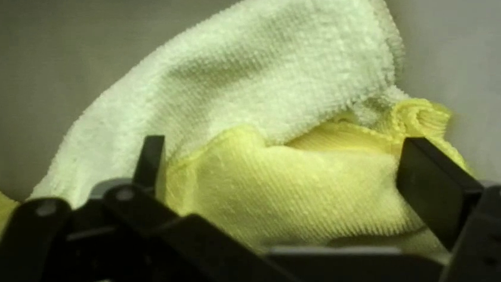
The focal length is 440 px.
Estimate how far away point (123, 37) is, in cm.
20.2
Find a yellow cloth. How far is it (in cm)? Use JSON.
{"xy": [302, 192], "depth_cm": 15.8}
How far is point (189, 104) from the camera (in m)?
0.17
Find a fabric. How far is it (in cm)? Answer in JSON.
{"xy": [293, 57], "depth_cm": 16.6}
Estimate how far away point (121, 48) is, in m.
0.20
